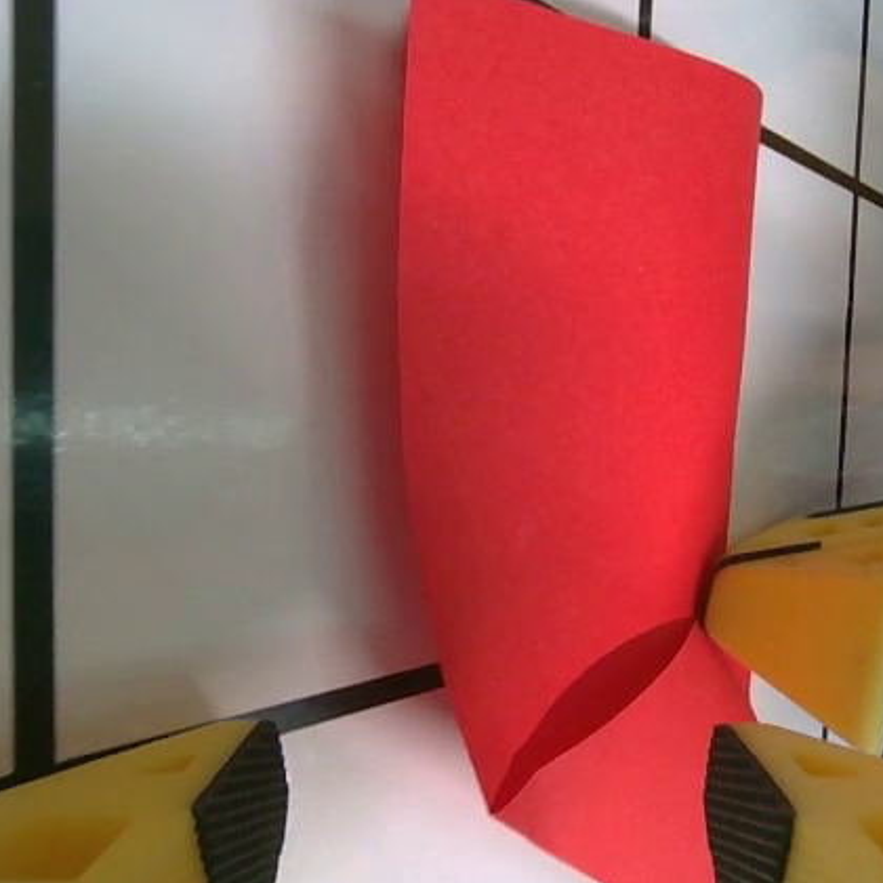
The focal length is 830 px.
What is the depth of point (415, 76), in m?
0.105
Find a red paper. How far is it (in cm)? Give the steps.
Position in the image: (579, 198)
Endpoints: (568, 860), (582, 23)
Apparent span = √((582 - 568)² + (860 - 23)²) = 837 px
True span ≈ 13.6 cm
Distance from the camera = focal length × true span / apparent span = 830 × 13.6 / 837 = 13.5 cm
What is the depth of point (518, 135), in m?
0.117
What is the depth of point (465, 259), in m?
0.113
